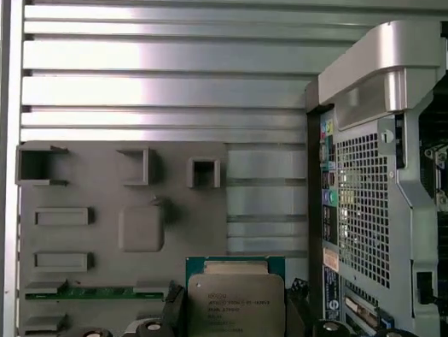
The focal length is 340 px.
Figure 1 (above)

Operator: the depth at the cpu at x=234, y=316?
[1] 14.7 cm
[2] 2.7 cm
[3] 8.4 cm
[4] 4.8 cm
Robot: 1
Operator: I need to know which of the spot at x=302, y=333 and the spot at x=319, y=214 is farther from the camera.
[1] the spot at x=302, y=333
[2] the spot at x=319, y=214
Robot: 2
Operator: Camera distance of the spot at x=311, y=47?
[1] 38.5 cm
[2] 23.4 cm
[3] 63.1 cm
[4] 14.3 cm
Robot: 1
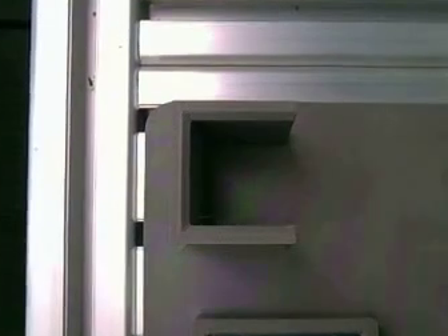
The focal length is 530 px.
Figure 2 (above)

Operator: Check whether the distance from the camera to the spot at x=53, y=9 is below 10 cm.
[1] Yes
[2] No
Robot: 2
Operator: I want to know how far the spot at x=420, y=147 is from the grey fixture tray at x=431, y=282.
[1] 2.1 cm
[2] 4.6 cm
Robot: 2
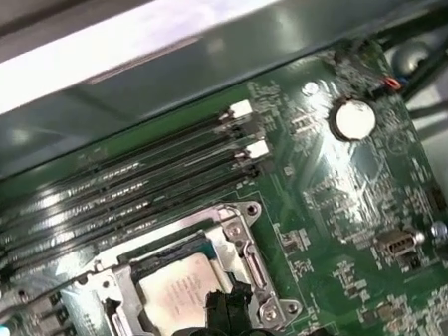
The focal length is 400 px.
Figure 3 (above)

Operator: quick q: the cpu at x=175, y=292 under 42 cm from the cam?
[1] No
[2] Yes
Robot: 2
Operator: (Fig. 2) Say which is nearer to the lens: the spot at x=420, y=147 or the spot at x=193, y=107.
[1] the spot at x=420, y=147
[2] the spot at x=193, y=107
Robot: 2
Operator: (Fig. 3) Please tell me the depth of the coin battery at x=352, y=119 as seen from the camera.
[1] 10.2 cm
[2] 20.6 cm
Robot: 2
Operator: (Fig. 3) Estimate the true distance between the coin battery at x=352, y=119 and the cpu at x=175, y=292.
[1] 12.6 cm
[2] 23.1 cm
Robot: 1
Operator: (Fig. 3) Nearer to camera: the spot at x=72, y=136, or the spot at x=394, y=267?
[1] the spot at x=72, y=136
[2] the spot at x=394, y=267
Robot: 1
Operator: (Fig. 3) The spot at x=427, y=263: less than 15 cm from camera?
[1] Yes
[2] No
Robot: 2
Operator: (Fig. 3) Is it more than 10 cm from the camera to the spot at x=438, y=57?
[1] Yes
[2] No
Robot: 1
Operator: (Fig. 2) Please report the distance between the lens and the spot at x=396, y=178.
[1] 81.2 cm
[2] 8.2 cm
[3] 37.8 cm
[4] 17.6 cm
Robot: 4
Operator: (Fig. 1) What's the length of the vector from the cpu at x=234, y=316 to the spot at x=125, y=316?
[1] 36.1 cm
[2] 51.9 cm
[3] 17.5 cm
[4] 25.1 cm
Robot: 4
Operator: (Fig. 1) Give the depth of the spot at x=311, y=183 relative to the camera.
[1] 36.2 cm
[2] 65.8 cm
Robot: 1
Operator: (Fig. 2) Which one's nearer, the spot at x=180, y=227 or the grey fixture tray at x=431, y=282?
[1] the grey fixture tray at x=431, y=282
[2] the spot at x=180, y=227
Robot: 2
